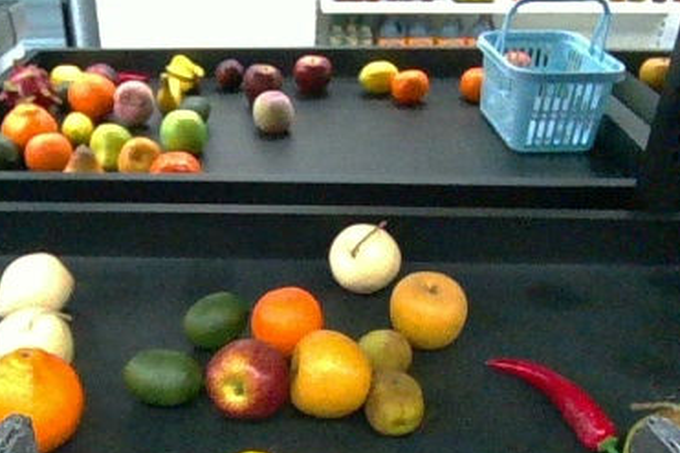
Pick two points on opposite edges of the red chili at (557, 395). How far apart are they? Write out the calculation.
Actual size ≈ 13.2 cm
Edge pixels: (514, 360), (616, 444)
Apparent size = √((616 - 514)² + (444 - 360)²) = 132 px
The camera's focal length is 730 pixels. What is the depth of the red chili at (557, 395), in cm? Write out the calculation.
Depth = focal length · actual size / apparent size = 730 · 13.2 / 132 = 73.0 cm
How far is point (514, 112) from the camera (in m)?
1.29
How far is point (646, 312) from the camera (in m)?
0.86
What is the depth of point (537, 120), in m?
1.29
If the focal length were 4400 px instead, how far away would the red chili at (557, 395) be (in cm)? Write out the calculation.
Depth = focal length · actual size / apparent size = 4400 · 13.2 / 132 = 440.0 cm
